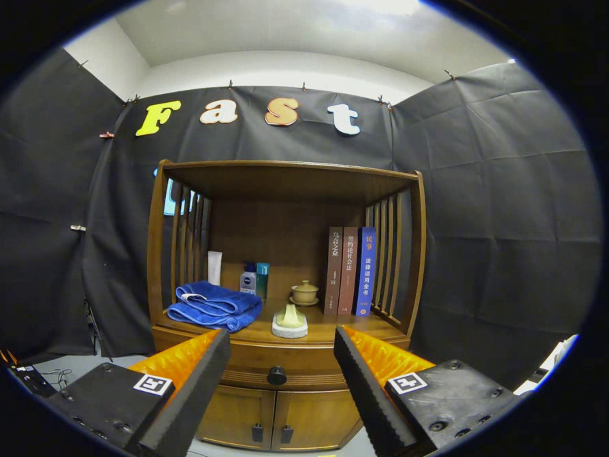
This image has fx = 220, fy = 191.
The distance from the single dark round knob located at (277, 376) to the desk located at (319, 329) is 6.4 inches.
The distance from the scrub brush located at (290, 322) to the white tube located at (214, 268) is 13.6 inches.
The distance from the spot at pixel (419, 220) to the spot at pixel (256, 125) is 43.0 inches.
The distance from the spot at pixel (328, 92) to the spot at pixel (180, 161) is 43.7 inches.
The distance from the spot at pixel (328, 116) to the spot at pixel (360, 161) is 15.6 inches.
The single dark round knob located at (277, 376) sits 12.3 inches from the camera.
